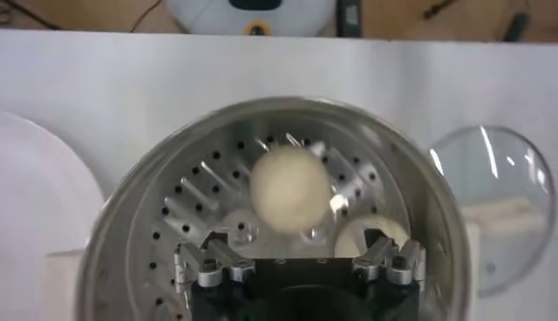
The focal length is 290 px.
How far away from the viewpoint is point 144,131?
386 mm

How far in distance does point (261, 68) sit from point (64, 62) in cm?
25.4

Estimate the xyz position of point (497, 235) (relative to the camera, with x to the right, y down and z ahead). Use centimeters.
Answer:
(30.3, 9.7, 39.9)

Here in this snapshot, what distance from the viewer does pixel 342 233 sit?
0.283 m

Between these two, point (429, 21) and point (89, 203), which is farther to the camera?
point (429, 21)

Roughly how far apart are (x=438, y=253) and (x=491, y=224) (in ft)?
0.686

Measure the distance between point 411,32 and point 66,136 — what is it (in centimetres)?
123.7

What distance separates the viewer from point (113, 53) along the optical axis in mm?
373

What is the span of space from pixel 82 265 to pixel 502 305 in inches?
25.08

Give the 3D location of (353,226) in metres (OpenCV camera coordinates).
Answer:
(0.070, 0.059, 0.279)

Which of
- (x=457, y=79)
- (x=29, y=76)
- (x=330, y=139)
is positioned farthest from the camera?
(x=457, y=79)

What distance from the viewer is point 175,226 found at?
10.64 inches

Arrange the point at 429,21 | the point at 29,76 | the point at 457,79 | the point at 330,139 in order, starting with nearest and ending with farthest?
the point at 330,139, the point at 29,76, the point at 457,79, the point at 429,21

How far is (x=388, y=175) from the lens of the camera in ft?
0.945

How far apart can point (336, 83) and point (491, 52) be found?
10.78 inches

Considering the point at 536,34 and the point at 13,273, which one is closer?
the point at 13,273

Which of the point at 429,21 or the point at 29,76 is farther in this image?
the point at 429,21

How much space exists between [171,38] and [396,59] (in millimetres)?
331

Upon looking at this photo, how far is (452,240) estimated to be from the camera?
239 millimetres

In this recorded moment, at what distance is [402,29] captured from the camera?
45.30 inches

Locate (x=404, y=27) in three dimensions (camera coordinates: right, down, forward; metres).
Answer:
(0.500, -0.559, 1.152)

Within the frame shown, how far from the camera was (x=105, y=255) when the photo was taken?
0.218m

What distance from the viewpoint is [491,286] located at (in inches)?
19.30
